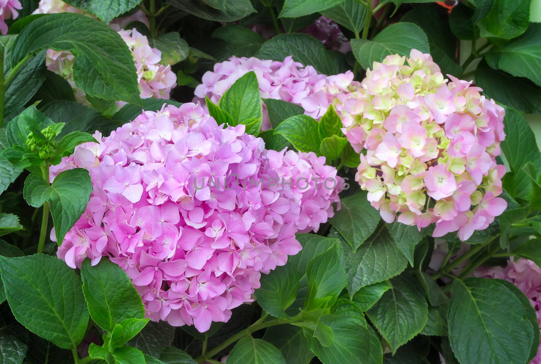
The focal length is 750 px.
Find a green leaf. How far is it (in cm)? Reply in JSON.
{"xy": [88, 51], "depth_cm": 60.6}
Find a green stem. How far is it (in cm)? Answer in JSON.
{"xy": [240, 336], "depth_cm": 60.3}
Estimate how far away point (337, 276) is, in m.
0.566
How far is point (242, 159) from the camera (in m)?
0.541
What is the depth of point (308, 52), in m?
0.800
